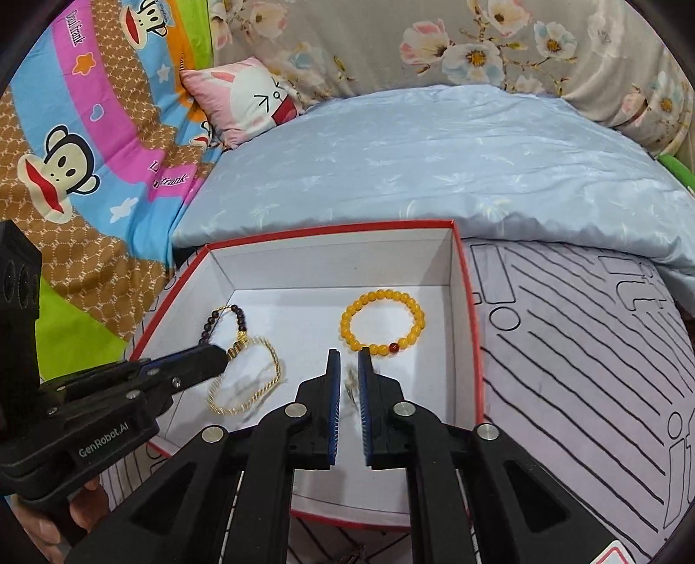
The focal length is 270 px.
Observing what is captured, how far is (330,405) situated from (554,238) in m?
0.27

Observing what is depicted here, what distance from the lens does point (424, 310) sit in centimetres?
20.8

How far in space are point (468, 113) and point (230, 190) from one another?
1.920 feet

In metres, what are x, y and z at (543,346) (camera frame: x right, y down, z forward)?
(0.144, 0.040, 0.158)

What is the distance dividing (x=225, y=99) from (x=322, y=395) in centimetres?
88.6

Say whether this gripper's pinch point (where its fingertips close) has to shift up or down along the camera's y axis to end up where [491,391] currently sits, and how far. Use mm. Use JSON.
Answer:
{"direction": "down", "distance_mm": 28}

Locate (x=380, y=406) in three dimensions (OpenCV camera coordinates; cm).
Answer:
(1.0, 3.8, 8.3)

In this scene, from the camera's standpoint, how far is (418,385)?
168 mm

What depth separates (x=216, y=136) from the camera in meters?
0.66

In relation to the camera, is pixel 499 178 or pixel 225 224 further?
pixel 225 224

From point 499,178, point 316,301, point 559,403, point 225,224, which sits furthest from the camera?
point 225,224

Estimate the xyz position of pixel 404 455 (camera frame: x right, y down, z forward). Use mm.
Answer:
(16, 47, 67)

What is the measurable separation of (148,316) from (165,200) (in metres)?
0.24

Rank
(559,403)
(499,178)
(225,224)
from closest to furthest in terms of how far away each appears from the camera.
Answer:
(559,403), (499,178), (225,224)

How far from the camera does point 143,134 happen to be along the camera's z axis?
42.2cm

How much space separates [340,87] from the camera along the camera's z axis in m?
0.78

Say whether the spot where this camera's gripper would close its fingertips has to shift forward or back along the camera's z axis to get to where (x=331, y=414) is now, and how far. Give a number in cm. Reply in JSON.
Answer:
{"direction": "back", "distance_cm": 5.1}

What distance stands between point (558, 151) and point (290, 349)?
51.6 centimetres

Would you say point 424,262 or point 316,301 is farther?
point 316,301

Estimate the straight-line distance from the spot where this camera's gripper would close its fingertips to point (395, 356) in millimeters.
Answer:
66

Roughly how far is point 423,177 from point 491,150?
157mm

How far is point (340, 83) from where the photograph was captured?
77.1 cm

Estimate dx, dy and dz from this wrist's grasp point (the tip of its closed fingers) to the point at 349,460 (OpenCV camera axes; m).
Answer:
(-0.001, 0.067, 0.013)

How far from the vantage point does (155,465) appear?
0.484 ft

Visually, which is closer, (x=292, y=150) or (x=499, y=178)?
(x=499, y=178)

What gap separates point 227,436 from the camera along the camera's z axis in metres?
0.06

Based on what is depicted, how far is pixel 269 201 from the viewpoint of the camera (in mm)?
330
